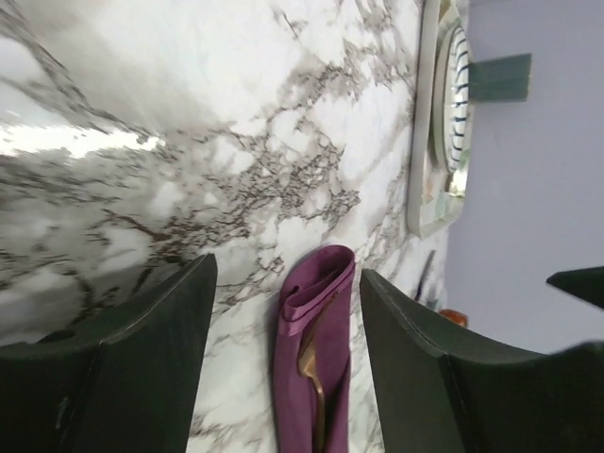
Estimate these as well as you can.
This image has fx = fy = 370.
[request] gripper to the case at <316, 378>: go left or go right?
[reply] right
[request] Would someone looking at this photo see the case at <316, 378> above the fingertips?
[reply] no
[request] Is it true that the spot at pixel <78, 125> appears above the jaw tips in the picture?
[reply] yes
